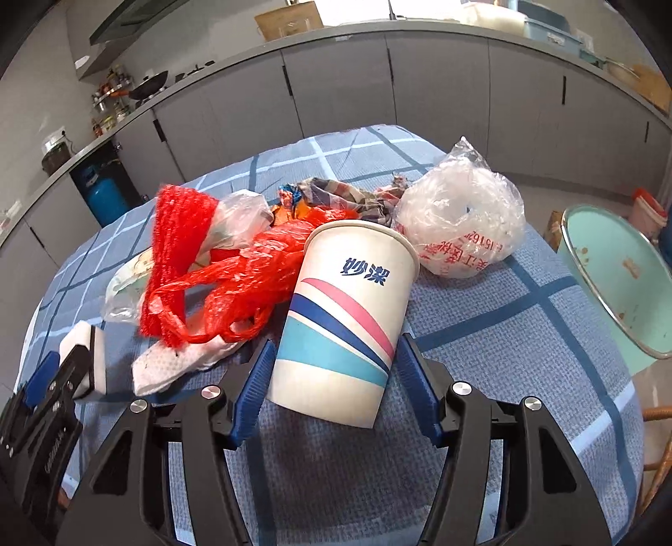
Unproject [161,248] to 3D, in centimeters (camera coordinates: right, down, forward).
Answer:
(-11.1, -1.8, 14.2)

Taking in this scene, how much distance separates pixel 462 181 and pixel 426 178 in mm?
25

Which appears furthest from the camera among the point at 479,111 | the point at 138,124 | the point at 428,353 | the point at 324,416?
the point at 138,124

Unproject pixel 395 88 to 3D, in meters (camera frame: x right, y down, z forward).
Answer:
(0.255, -0.758, 0.833)

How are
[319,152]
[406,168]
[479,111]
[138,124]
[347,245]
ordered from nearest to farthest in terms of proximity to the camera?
[347,245]
[406,168]
[319,152]
[479,111]
[138,124]

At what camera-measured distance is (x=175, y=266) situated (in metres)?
0.146

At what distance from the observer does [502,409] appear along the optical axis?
67 millimetres

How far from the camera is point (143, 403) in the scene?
6.1 centimetres

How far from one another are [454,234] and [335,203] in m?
0.091

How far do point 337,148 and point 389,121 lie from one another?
78.7 cm

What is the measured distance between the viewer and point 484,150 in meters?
0.945

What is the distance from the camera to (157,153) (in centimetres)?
117.7

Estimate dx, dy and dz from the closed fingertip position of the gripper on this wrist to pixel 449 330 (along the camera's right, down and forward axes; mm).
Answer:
(71, -3, 17)

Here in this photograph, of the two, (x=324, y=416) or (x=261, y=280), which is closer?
(x=324, y=416)

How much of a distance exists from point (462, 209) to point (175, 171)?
5.408 feet

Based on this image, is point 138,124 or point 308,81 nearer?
point 308,81

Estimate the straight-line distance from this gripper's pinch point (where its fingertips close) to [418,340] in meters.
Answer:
0.054

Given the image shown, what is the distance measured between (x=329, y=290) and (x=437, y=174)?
0.112m

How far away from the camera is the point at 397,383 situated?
13.2 centimetres

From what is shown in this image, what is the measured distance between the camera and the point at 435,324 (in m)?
0.152

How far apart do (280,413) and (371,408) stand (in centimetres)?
6.3

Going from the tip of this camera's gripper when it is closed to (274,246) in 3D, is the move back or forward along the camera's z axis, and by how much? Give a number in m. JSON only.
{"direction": "forward", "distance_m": 0.020}

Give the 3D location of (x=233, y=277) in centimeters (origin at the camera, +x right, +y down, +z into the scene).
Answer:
(-5.6, 0.1, 14.0)

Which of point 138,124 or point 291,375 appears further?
point 138,124

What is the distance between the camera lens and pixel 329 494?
95 millimetres

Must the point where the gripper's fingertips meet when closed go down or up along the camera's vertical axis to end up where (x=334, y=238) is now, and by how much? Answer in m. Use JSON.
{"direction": "up", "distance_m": 0.053}

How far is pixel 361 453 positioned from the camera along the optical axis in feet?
0.355
